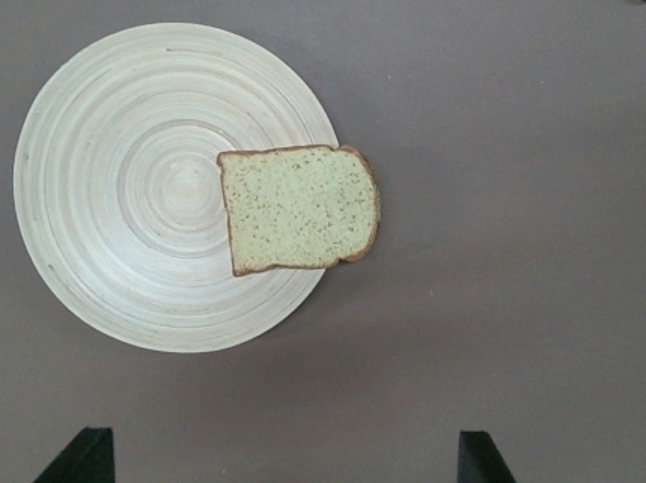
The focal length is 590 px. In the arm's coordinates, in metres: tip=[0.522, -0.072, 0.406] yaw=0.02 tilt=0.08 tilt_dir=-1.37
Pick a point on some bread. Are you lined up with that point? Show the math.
Bread: pixel (298, 206)
Spot straight below the gripper: (307, 223)
Offset right in the image: about -0.008 m
Offset up in the image: about 0.015 m
Image right, in the arm's axes = (cos(yaw), sin(yaw)) = (cos(0.02), sin(0.02)) = (1.000, 0.020)
Image up, in the arm's axes = (-sin(yaw), cos(yaw)) = (-0.020, 1.000)
Move = offset right * image right + offset up * image up = -0.008 * (1.000, 0.020) + 0.015 * (-0.020, 1.000) = (-0.008, 0.015) m
Goal = tip + move = (0.522, -0.072) + (-0.008, 0.015) = (0.514, -0.057) m
Length of the move = sqrt((-0.008)^2 + 0.015^2) = 0.017 m
Lined up (within 0.02 m)? 0.017 < 0.02, so yes
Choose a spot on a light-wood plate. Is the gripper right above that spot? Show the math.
Light-wood plate: pixel (125, 200)
Spot straight below the gripper: (307, 223)
Offset right in the image: about -0.174 m
Offset up in the image: about 0.019 m
Image right, in the arm's axes = (cos(yaw), sin(yaw)) = (cos(0.02), sin(0.02)) = (1.000, 0.020)
Image up, in the arm's axes = (-sin(yaw), cos(yaw)) = (-0.020, 1.000)
Move = offset right * image right + offset up * image up = -0.174 * (1.000, 0.020) + 0.019 * (-0.020, 1.000) = (-0.174, 0.016) m
Goal = tip + move = (0.522, -0.072) + (-0.174, 0.016) = (0.348, -0.056) m
Length of the move = sqrt((-0.174)^2 + 0.016^2) = 0.175 m
Lined up (within 0.02 m)? 0.175 >= 0.02, so no
